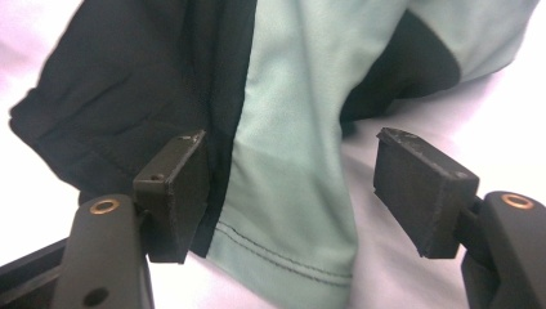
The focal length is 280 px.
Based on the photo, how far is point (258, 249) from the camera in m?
0.10

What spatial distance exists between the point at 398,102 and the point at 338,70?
49 millimetres

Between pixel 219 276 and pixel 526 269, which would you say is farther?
pixel 219 276

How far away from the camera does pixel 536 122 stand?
115mm

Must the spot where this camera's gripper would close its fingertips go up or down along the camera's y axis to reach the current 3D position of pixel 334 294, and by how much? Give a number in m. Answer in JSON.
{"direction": "down", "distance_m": 0.038}

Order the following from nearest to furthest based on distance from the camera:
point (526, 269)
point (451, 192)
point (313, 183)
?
point (526, 269) < point (451, 192) < point (313, 183)

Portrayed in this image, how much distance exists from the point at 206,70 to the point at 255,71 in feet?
0.12

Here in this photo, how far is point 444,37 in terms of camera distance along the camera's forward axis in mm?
96

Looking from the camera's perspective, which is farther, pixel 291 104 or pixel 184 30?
pixel 184 30

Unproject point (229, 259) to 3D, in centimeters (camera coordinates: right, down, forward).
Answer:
(-1.6, 3.9, 10.4)

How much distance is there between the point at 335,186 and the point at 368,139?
0.133 feet

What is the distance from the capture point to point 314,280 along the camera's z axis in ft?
0.29

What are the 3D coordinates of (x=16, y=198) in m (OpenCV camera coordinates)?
(-0.151, 0.026, 0.164)

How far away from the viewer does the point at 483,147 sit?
117 millimetres

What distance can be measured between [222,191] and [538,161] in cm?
12.4

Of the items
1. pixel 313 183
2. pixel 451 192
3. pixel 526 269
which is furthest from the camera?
pixel 313 183

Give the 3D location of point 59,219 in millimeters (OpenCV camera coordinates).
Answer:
(-117, 36, 153)

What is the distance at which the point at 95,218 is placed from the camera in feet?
0.21

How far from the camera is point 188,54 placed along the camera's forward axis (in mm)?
136

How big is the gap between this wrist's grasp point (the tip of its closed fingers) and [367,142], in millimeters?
34

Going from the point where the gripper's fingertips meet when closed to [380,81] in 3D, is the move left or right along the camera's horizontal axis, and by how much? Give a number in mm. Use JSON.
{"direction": "right", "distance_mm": 32}

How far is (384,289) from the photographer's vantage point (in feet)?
0.34

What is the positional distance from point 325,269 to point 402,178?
38 millimetres

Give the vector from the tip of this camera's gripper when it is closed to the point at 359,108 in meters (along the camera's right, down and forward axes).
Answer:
(0.027, -0.025, 0.002)

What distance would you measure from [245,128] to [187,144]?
2.4 centimetres

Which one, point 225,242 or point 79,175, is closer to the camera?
point 225,242

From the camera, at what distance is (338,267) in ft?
0.29
